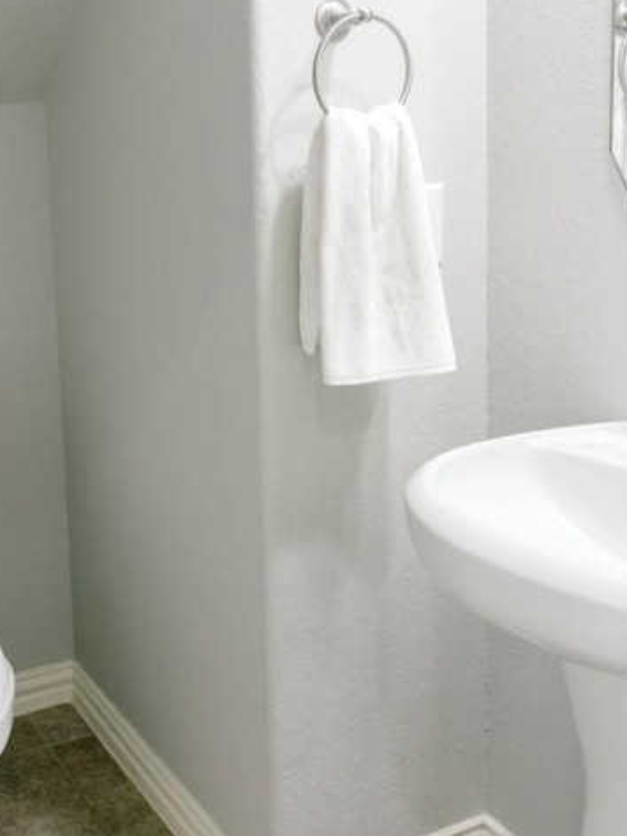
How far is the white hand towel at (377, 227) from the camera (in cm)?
154.0
